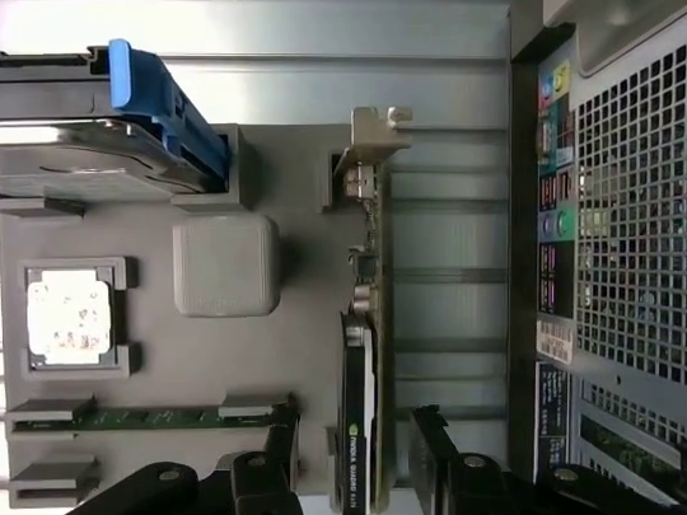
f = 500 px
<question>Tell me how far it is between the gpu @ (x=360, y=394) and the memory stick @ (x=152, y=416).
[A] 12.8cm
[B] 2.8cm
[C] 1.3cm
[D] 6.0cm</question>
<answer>A</answer>
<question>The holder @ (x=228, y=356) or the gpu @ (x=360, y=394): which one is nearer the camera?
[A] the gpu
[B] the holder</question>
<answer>A</answer>
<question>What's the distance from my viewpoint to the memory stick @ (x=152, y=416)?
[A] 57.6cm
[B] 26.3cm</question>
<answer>B</answer>
